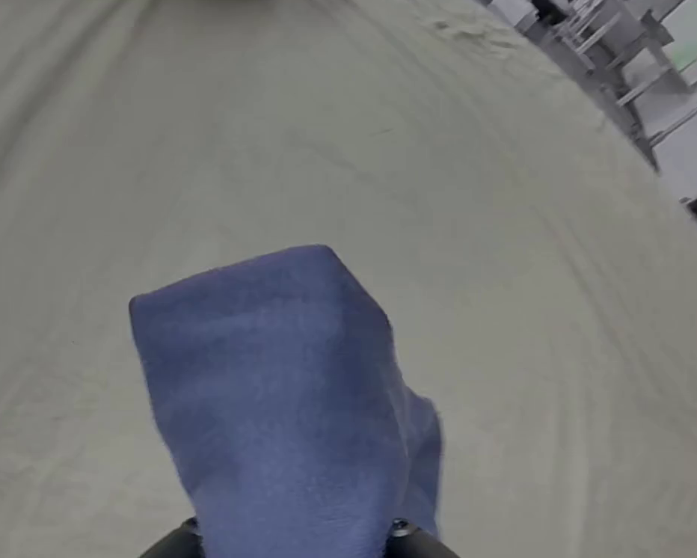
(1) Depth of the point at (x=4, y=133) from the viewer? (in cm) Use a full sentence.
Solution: Looking through the camera, the point at (x=4, y=133) is about 22.7 cm away.
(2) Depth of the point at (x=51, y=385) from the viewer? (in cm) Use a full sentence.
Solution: Looking through the camera, the point at (x=51, y=385) is about 18.4 cm away.
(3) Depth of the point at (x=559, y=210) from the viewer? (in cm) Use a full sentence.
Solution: Looking through the camera, the point at (x=559, y=210) is about 54.0 cm away.
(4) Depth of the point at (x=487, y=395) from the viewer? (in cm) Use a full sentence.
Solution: Looking through the camera, the point at (x=487, y=395) is about 33.1 cm away.
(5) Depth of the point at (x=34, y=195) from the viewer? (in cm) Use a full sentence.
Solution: Looking through the camera, the point at (x=34, y=195) is about 22.4 cm away.
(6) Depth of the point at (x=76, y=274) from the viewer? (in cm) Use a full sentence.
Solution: Looking through the camera, the point at (x=76, y=274) is about 21.9 cm away.
